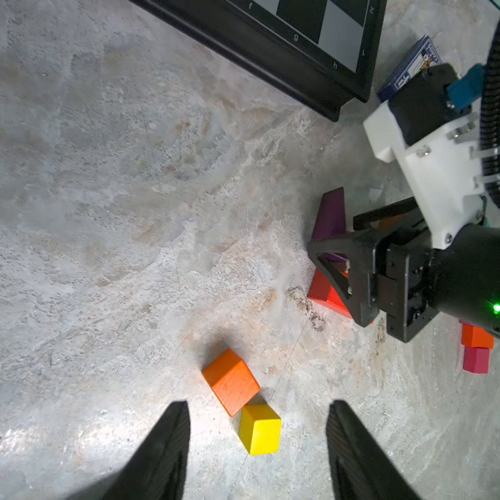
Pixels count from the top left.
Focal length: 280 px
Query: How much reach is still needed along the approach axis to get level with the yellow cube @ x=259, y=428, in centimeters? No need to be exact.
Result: About 7 cm, forward only.
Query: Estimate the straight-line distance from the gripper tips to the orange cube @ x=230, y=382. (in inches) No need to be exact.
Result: Roughly 5 in.
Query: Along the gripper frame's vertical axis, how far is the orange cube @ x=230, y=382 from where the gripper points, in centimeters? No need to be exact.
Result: Go 8 cm down.
